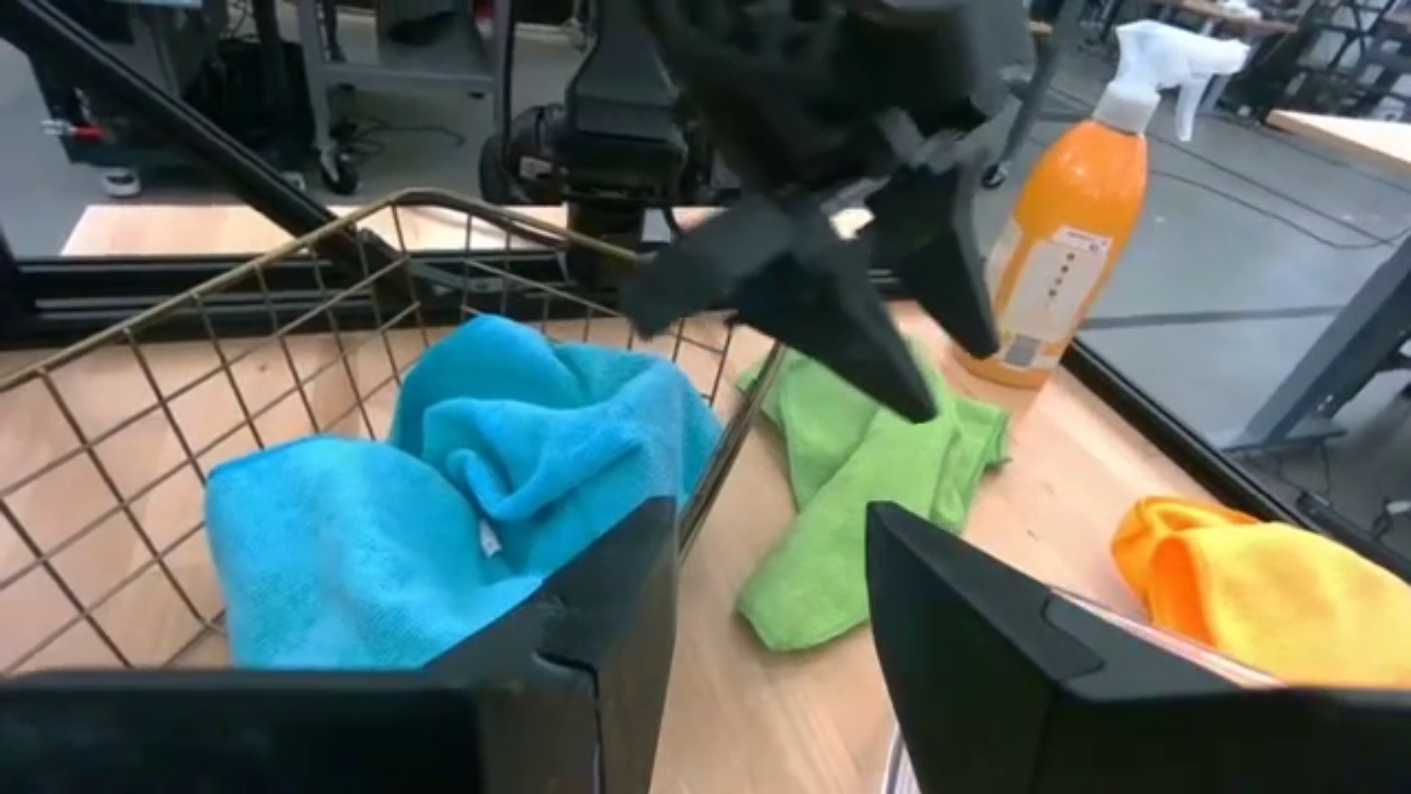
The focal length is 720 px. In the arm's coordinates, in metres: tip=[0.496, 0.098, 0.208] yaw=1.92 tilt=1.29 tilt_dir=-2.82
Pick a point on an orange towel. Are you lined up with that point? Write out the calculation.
Orange towel: at (1251, 585)
Where the gripper would land if lowered straight down: below the picture
Gap right in the picture ≈ 0.268 m
Gap up in the picture ≈ 0.145 m
Picture right, in the arm's axes = (cos(yaw), sin(yaw)) = (cos(1.92), sin(1.92)) = (-0.342, 0.940)
Picture up, in the arm's axes = (-sin(yaw), cos(yaw)) = (-0.940, -0.342)
Move = gap right * picture right + gap up * picture up = 0.268 * (-0.342, 0.940) + 0.145 * (-0.940, -0.342) = (-0.228, 0.202) m
New position = tip + move = (0.496, 0.098) + (-0.228, 0.202) = (0.268, 0.300) m
Length of the move = sqrt((-0.228)^2 + 0.202^2) = 0.305 m
Lined up (within 0.02 m)? 0.305 >= 0.02, so no
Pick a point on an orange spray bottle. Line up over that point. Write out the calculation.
Orange spray bottle: at (1070, 228)
Where the gripper would land if lowered straight down: below the picture
Gap right in the picture ≈ 0.236 m
Gap up in the picture ≈ 0.371 m
Picture right, in the arm's axes = (cos(yaw), sin(yaw)) = (cos(1.92), sin(1.92)) = (-0.342, 0.940)
Picture up, in the arm's axes = (-sin(yaw), cos(yaw)) = (-0.940, -0.342)
Move = gap right * picture right + gap up * picture up = 0.236 * (-0.342, 0.940) + 0.371 * (-0.940, -0.342) = (-0.429, 0.095) m
New position = tip + move = (0.496, 0.098) + (-0.429, 0.095) = (0.067, 0.193) m
Length of the move = sqrt((-0.429)^2 + 0.095^2) = 0.439 m
Already lined up (within 0.02 m)? 0.439 >= 0.02, so no
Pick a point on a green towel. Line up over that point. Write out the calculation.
Green towel: at (865, 455)
Where the gripper would land if lowered straight down: below the picture
Gap right in the picture ≈ 0.093 m
Gap up in the picture ≈ 0.228 m
Picture right, in the arm's axes = (cos(yaw), sin(yaw)) = (cos(1.92), sin(1.92)) = (-0.342, 0.940)
Picture up, in the arm's axes = (-sin(yaw), cos(yaw)) = (-0.940, -0.342)
Move = gap right * picture right + gap up * picture up = 0.093 * (-0.342, 0.940) + 0.228 * (-0.940, -0.342) = (-0.246, 0.009) m
New position = tip + move = (0.496, 0.098) + (-0.246, 0.009) = (0.250, 0.107) m
Length of the move = sqrt((-0.246)^2 + 0.009^2) = 0.246 m
Already lined up (within 0.02 m)? 0.246 >= 0.02, so no
